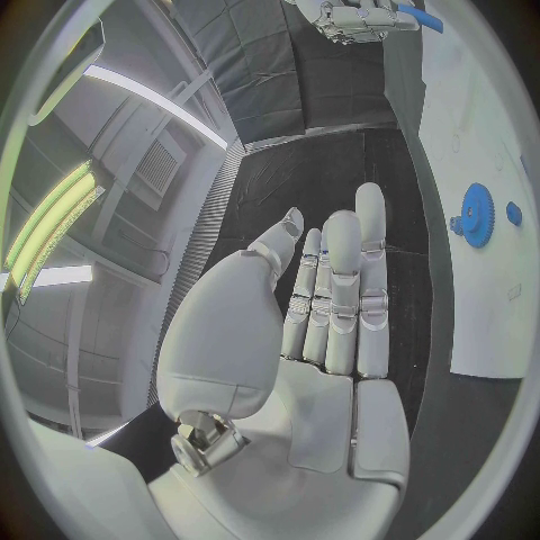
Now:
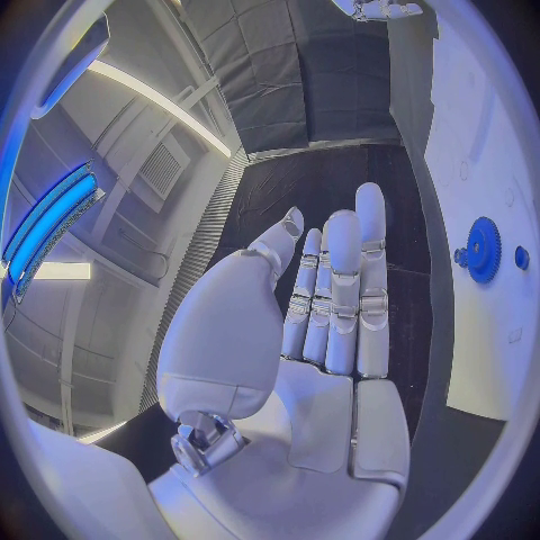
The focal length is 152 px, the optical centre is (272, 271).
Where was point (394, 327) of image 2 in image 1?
[395, 309]
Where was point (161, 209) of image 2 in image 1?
[159, 207]
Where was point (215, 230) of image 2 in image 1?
[214, 222]
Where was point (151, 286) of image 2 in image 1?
[153, 283]
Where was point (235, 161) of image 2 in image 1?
[232, 152]
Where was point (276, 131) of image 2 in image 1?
[271, 120]
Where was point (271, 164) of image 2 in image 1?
[268, 153]
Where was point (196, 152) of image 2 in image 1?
[192, 146]
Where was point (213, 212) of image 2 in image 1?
[211, 205]
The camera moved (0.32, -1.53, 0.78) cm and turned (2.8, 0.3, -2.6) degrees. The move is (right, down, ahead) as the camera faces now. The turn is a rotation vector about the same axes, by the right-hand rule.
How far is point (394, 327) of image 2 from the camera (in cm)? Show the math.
Match in image 1: (395, 309)
Lens distortion: too large to triangulate
Depth ≈ 56.2 cm
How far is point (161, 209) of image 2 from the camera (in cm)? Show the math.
Match in image 1: (159, 207)
Lens distortion: too large to triangulate
Depth ≈ 154.3 cm
